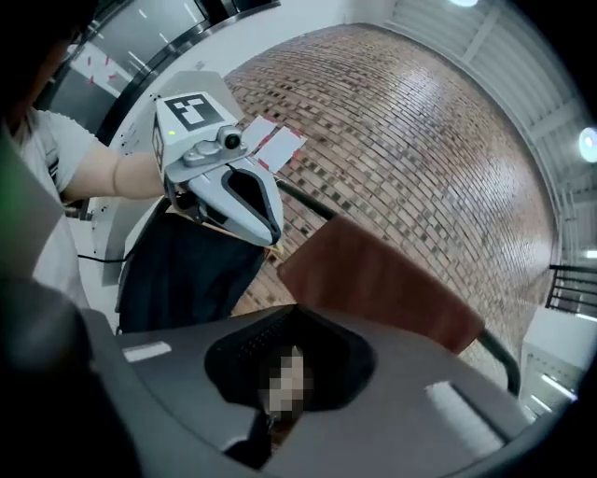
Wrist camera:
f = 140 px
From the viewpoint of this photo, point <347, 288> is 0.19 m away.
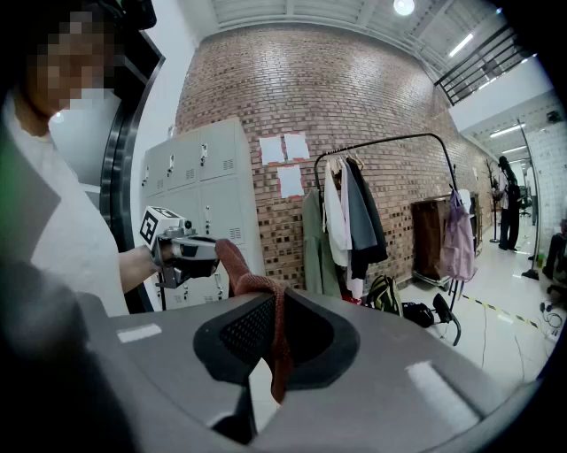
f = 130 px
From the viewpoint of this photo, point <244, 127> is 1.21 m away.
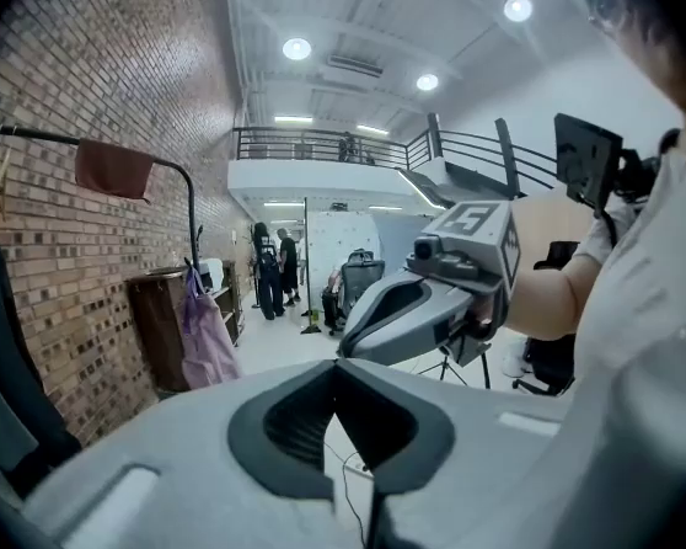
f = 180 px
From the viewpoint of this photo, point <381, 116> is 4.99 m away.
